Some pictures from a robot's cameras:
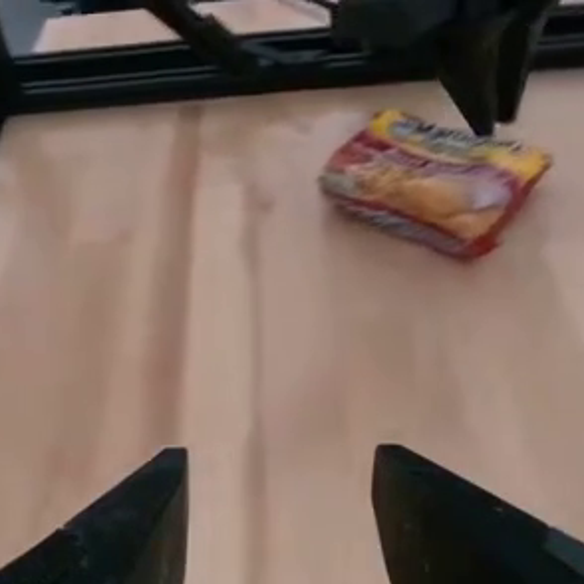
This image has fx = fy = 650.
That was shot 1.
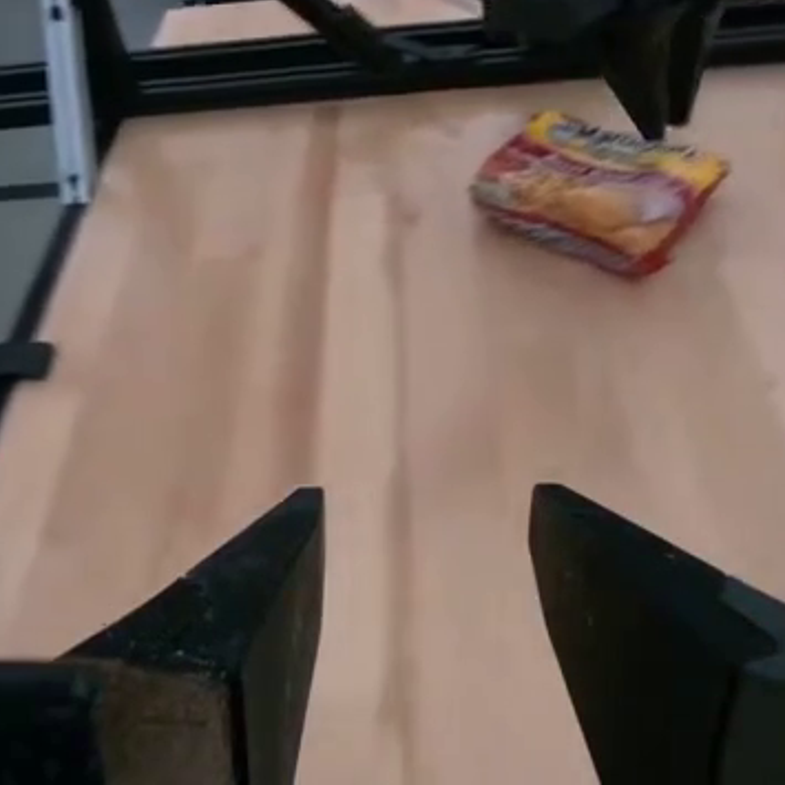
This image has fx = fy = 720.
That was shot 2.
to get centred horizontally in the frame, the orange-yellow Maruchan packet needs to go left.
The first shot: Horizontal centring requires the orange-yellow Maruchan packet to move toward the left.
